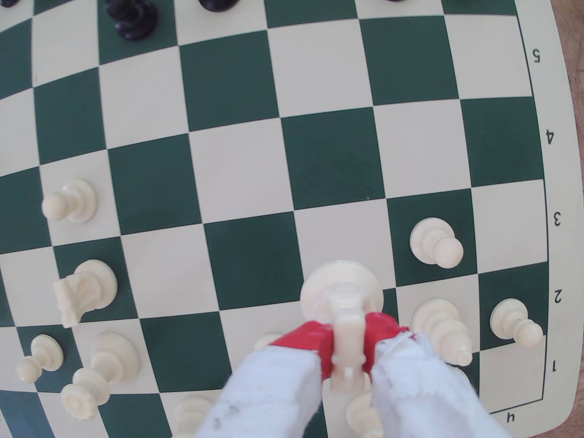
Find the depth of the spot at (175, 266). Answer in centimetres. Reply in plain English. 20.2 cm or so.
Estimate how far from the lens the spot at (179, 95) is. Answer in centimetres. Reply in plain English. That's 19.1 cm.
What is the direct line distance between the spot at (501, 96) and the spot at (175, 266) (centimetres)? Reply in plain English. That's roughly 15.4 cm.
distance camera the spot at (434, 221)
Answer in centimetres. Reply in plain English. Depth: 19.5 cm.
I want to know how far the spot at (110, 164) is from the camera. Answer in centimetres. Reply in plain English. The camera is 19.6 cm from the spot at (110, 164).
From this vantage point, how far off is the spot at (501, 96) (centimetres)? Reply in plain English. I'd estimate 19.0 cm.
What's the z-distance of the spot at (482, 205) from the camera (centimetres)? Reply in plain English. Depth: 19.7 cm.
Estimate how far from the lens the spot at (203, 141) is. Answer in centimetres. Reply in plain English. It's roughly 19.4 cm from the lens.
